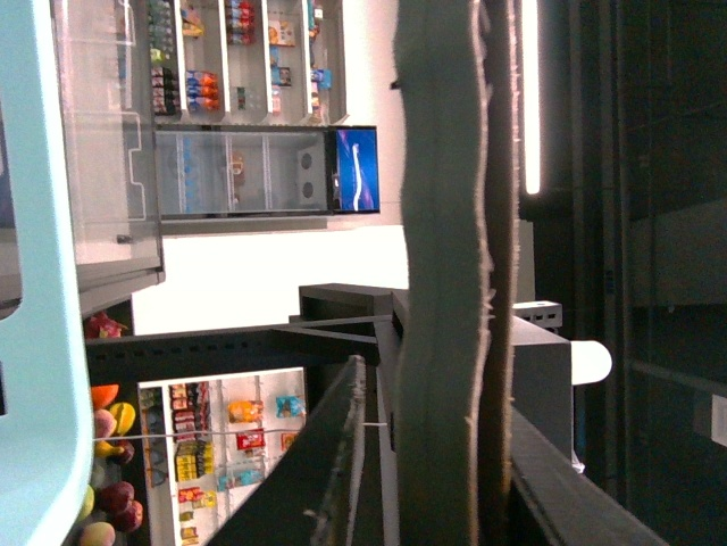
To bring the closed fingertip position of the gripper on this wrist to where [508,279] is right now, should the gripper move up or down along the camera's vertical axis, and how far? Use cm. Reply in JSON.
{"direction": "up", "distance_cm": 2.1}

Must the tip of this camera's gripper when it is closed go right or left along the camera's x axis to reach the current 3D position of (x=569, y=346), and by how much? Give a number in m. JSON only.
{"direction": "right", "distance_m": 0.141}

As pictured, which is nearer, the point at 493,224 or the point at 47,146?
the point at 493,224

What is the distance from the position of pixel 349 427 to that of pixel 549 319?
802 mm

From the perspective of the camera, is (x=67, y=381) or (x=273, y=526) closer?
(x=273, y=526)

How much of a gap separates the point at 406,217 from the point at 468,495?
0.140 feet

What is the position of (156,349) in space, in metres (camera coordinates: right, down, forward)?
(-0.292, 0.101, 0.637)

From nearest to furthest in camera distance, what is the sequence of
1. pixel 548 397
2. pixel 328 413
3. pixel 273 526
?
pixel 273 526
pixel 328 413
pixel 548 397

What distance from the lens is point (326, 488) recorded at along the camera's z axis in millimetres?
64

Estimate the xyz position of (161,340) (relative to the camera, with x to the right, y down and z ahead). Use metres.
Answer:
(-0.284, 0.089, 0.638)

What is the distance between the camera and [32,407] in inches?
7.94

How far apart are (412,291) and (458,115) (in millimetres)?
27

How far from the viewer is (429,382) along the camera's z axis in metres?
0.069

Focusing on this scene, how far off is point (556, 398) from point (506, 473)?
292 millimetres

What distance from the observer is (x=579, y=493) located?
0.064 metres

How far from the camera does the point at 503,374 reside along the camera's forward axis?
69mm

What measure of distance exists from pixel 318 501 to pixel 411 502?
16 mm

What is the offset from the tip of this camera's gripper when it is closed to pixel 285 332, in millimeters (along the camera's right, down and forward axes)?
(-123, 59, 567)

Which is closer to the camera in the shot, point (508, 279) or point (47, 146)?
point (508, 279)

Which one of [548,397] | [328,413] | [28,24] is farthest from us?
[548,397]

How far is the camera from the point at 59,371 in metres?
0.206

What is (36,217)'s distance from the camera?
198 mm

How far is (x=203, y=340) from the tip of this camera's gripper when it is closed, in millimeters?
605

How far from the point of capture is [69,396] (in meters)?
0.206

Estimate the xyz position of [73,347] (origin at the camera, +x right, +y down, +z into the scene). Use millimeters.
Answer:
(-134, 32, 208)

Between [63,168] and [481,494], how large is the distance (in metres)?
0.222

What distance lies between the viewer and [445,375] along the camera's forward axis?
68 millimetres
